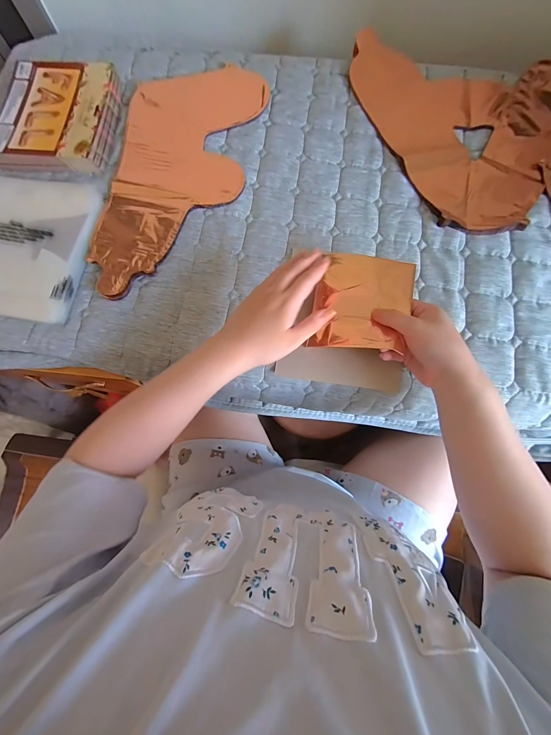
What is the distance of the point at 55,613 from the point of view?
7.79 inches

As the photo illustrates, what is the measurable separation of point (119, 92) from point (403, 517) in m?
0.894

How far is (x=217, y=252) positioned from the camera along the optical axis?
442 millimetres

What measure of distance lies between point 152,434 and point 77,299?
23.8cm

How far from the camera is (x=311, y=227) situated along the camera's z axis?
0.453 metres

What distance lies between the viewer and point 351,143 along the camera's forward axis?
0.486m

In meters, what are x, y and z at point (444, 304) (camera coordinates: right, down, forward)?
(0.233, -0.086, 0.410)

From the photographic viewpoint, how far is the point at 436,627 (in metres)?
0.212

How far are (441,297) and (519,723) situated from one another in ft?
1.305

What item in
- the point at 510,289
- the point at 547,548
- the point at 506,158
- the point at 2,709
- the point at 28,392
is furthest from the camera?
the point at 28,392

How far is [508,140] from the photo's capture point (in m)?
0.470

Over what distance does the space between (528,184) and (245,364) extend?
0.515 m

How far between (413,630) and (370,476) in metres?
0.407

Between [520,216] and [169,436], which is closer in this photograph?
[169,436]

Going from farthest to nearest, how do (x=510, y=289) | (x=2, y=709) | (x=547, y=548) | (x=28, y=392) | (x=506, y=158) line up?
1. (x=28, y=392)
2. (x=506, y=158)
3. (x=510, y=289)
4. (x=547, y=548)
5. (x=2, y=709)

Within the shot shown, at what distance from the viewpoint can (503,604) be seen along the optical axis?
0.923 ft

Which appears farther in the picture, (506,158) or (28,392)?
(28,392)

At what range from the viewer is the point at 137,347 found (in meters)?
0.406

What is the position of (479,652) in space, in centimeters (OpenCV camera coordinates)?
(13.7, 19.2, 20.1)

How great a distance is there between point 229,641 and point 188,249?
0.444 metres

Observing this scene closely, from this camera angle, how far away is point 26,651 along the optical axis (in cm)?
17.5

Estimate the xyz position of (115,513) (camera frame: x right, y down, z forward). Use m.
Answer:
(-0.167, 0.152, 0.310)

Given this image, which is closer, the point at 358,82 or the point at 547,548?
the point at 547,548
